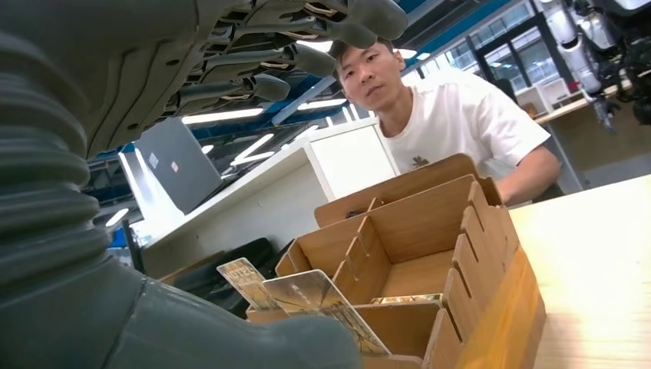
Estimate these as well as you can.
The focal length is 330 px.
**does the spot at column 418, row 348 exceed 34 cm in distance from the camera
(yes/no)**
no

